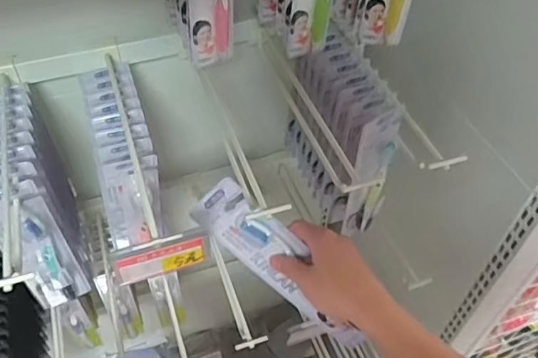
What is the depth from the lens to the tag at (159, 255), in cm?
43.4
